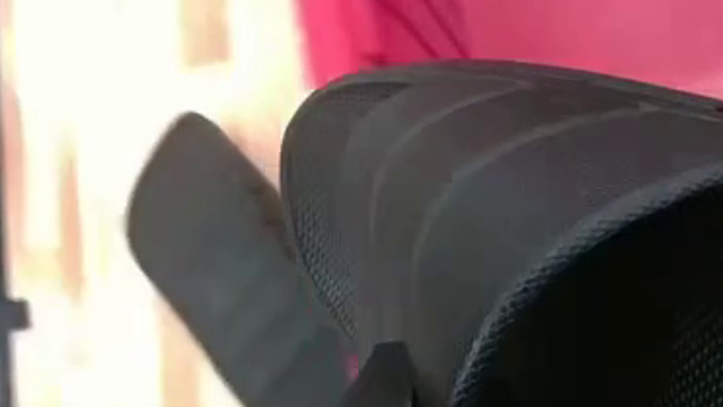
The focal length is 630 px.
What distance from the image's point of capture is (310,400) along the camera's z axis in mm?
327

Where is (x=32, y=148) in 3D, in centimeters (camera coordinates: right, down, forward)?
(-27.5, -4.5, 53.1)

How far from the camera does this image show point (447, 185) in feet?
0.349

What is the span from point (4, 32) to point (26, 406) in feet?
1.057

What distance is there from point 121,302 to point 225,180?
0.154m

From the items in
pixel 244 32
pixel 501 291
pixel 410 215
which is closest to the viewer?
pixel 501 291

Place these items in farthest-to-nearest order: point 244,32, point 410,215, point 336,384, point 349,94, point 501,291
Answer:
point 244,32 → point 336,384 → point 349,94 → point 410,215 → point 501,291

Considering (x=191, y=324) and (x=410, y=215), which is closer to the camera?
(x=410, y=215)

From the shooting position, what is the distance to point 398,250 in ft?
0.373

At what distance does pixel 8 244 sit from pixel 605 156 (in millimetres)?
546

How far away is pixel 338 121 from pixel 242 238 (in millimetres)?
228

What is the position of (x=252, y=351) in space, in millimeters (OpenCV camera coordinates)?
(-61, 83, 350)

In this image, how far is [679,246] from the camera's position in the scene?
12.3cm

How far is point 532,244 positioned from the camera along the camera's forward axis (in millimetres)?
79

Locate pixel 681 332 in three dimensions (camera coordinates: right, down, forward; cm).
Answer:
(6.4, 2.6, 12.5)

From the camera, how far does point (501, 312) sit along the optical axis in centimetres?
7.6

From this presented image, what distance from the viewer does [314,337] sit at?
1.095 ft

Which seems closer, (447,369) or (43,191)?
(447,369)

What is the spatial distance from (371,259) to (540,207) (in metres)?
0.050

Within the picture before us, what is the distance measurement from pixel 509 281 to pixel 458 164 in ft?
0.116

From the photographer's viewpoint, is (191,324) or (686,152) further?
(191,324)

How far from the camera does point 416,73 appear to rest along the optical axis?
0.511 feet

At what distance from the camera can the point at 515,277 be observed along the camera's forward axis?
0.252ft
